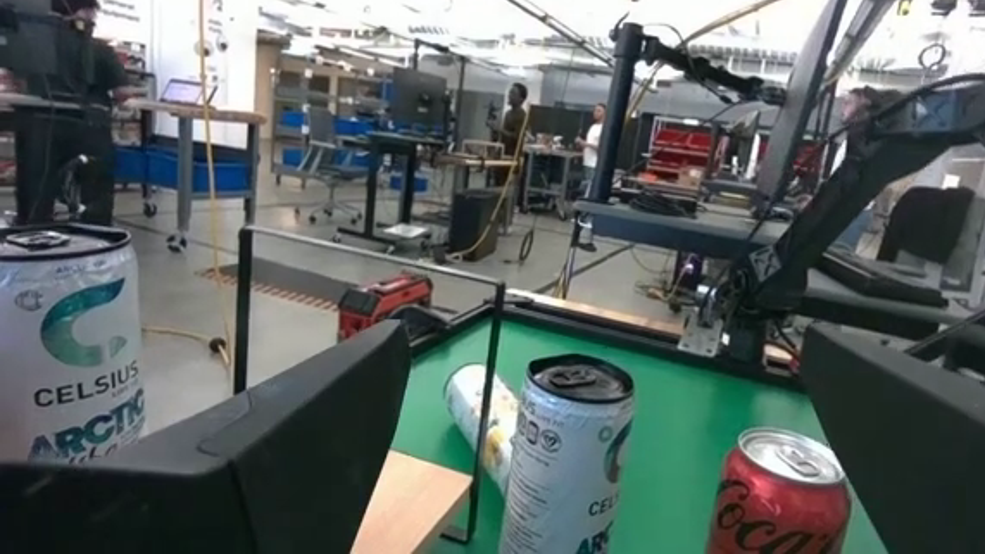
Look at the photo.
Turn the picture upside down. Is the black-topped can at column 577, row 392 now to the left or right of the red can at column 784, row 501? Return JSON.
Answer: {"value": "right"}
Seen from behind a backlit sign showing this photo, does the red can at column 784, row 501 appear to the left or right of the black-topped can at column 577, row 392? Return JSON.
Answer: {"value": "left"}
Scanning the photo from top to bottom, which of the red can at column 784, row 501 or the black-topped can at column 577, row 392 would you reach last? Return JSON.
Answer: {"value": "the red can"}
